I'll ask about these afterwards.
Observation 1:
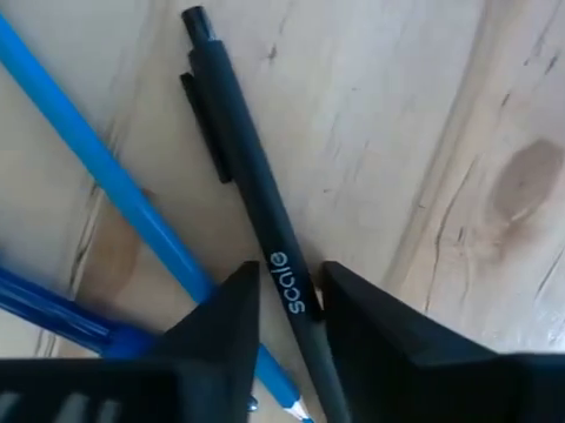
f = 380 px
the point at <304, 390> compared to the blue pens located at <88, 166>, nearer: the blue pens located at <88, 166>
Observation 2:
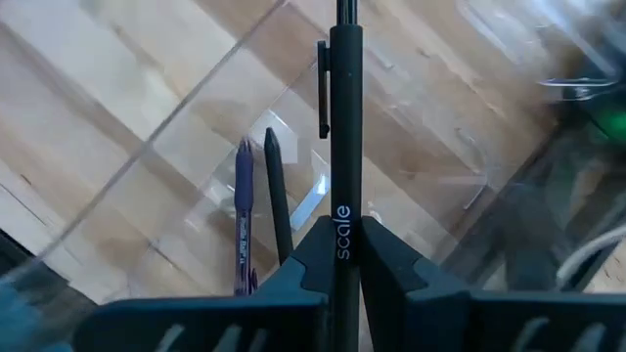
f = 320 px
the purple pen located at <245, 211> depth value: 19.7 cm
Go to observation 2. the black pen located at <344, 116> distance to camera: 9.4 cm
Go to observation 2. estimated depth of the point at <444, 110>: 22.2 cm
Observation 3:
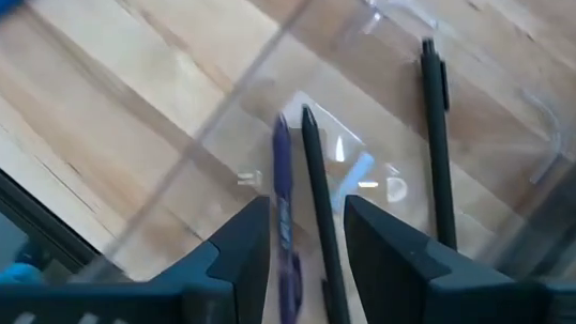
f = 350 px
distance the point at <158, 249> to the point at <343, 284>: 11.5 cm
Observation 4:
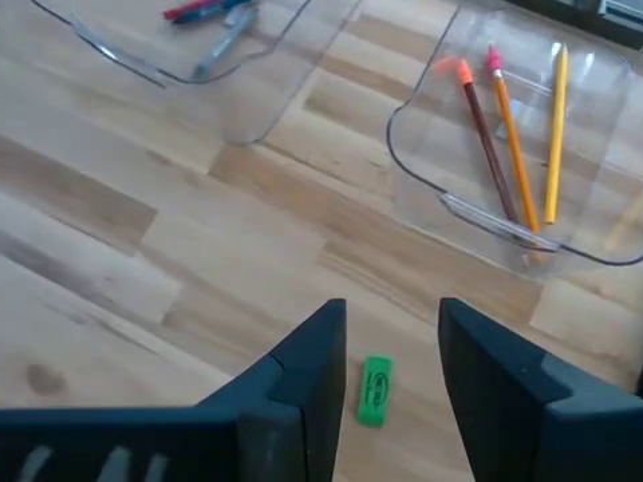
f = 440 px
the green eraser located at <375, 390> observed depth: 31.5 cm
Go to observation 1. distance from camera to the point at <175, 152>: 9.5 cm
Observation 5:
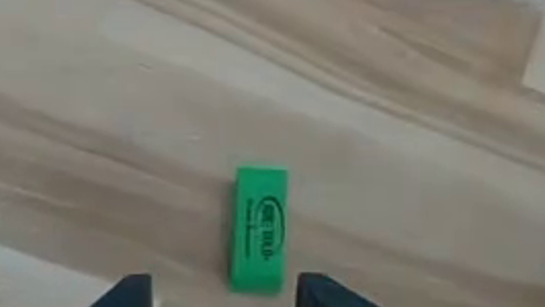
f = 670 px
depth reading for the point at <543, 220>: 30.1 cm
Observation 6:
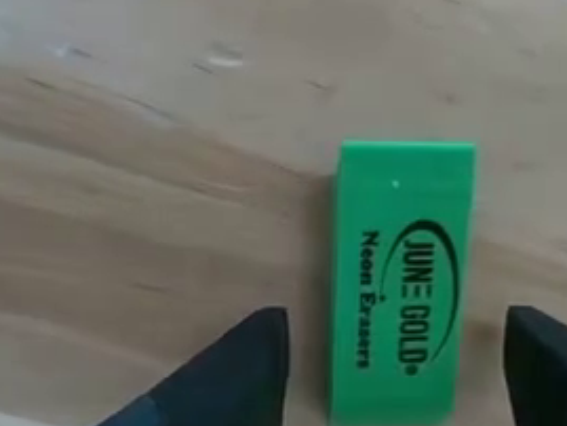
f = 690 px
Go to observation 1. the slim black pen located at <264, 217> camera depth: 9.5 cm
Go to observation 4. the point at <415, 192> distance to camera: 36.1 cm
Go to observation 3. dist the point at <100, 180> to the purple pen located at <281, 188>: 11.5 cm
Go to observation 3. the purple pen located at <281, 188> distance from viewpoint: 20.6 cm
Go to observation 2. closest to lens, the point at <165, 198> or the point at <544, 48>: the point at <165, 198>
